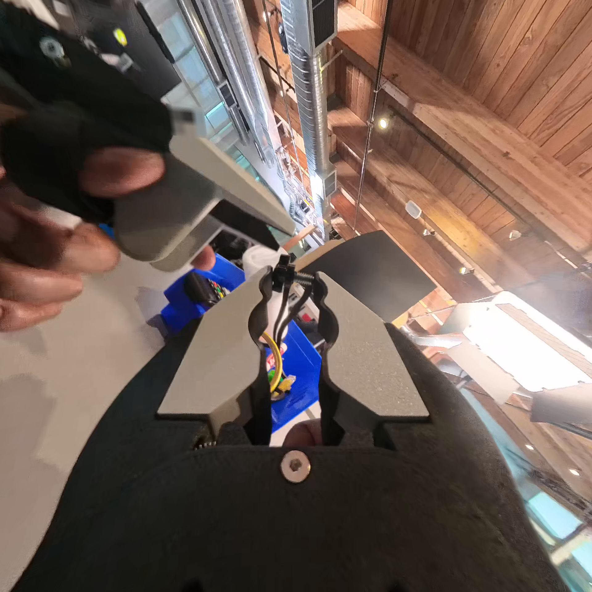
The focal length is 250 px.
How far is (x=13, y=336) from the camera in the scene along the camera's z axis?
0.496 ft

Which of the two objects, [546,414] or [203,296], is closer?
[203,296]

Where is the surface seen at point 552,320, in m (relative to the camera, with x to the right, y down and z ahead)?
(0.479, 0.046, 0.464)

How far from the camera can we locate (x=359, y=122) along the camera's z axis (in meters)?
3.838

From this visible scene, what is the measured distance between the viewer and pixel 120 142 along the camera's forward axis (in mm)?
92

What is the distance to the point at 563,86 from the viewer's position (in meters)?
1.801

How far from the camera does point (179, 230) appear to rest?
0.359ft

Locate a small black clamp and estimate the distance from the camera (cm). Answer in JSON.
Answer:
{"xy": [282, 272], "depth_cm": 13.7}

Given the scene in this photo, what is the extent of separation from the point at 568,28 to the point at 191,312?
2.887 m

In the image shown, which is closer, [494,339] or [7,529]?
[7,529]

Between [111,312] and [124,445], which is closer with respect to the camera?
[124,445]

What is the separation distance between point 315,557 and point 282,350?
462mm

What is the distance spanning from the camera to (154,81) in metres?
3.880

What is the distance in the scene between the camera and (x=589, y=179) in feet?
6.640

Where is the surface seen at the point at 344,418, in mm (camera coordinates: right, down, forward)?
(14, 35, 71)

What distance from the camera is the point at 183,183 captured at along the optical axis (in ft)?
0.349

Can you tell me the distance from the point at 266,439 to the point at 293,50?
12.046ft

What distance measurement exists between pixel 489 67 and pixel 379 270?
2.635 m
